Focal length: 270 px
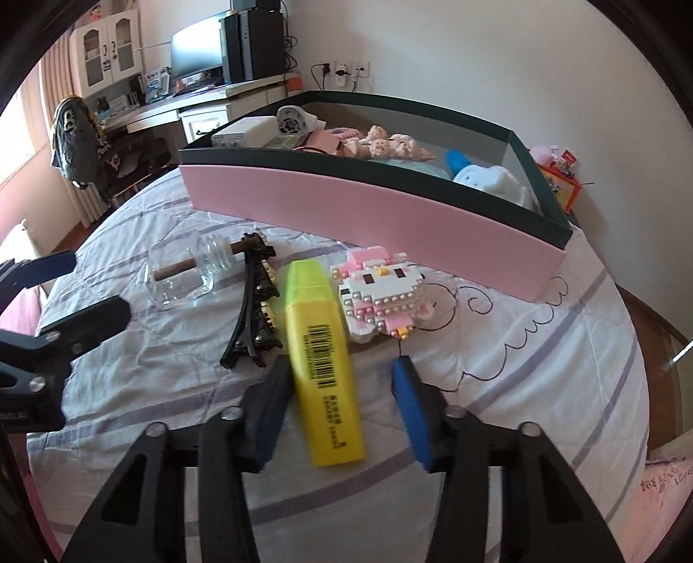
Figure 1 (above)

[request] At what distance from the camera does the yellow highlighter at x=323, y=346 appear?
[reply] About 109mm
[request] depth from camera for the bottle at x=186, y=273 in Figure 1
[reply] About 145mm
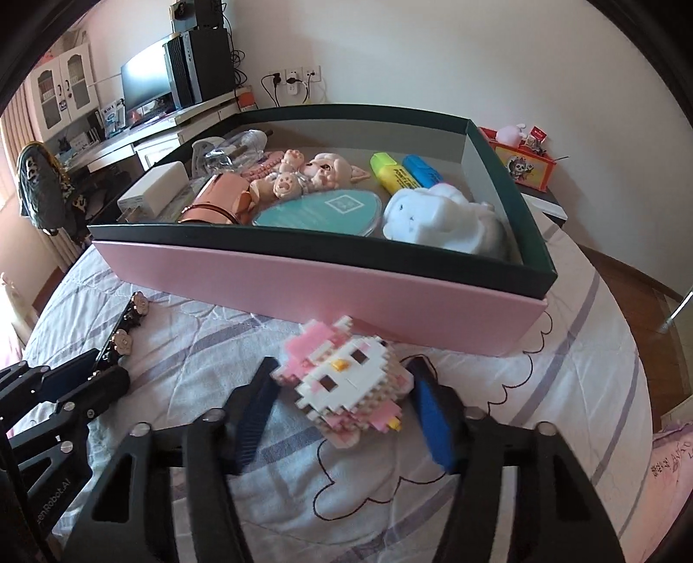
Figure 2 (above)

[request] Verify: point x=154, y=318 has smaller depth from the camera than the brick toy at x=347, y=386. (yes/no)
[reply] No
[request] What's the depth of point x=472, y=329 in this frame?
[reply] About 104mm
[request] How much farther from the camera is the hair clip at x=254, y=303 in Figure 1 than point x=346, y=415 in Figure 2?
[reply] 39mm
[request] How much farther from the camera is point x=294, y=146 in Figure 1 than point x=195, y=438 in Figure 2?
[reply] 137mm
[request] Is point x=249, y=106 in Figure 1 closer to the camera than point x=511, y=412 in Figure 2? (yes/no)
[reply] No
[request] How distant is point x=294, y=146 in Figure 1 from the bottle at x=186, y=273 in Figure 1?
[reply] About 138mm
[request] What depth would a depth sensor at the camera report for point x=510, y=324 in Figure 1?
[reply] About 131mm
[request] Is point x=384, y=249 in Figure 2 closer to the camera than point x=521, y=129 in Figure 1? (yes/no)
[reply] Yes
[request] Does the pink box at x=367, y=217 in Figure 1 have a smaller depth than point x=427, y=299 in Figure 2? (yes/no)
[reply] No
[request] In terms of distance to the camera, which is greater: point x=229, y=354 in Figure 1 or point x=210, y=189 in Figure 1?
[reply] Point x=210, y=189 in Figure 1
